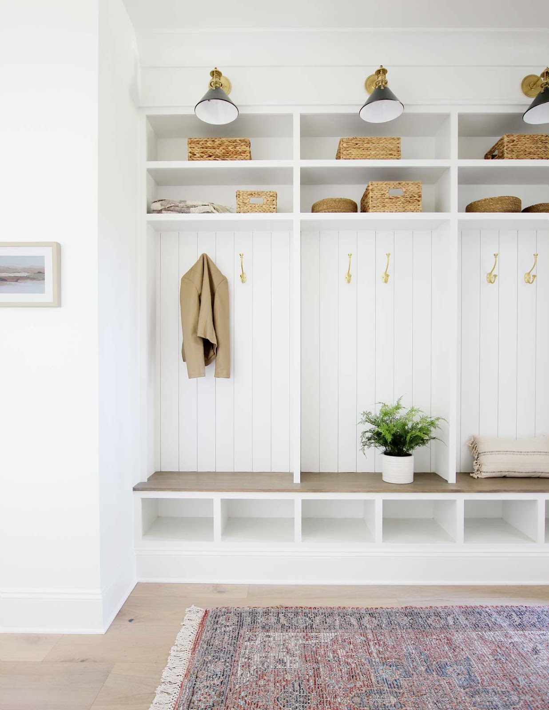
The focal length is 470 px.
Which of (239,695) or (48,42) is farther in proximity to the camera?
(48,42)

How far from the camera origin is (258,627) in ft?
6.82

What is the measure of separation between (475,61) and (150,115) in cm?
183

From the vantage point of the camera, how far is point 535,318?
9.53ft

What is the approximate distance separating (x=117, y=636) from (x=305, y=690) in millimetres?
862

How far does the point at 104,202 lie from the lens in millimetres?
2131

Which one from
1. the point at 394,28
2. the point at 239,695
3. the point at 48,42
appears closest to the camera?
the point at 239,695

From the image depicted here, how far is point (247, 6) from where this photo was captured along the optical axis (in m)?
2.40

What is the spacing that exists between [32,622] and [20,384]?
3.45 ft

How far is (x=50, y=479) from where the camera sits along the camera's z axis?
6.84ft

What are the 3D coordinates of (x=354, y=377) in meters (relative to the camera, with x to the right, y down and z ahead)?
(0.50, 0.14, 2.94)

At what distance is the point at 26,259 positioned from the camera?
2.06 meters

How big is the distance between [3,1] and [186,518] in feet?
9.10

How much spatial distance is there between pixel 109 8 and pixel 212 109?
61 centimetres

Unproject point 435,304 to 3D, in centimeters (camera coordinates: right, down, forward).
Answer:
(99, -31, 290)

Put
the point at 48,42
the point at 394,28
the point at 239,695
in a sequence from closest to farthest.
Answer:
1. the point at 239,695
2. the point at 48,42
3. the point at 394,28

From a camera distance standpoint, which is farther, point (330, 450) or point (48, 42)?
point (330, 450)

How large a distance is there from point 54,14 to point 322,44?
4.43 feet

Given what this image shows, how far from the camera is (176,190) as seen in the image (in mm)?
2943

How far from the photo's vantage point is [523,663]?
1.85 m

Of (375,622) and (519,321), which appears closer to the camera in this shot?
(375,622)

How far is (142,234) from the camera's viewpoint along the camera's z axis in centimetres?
266

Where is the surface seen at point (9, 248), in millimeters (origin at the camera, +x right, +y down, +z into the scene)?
(-1150, -462, 2051)
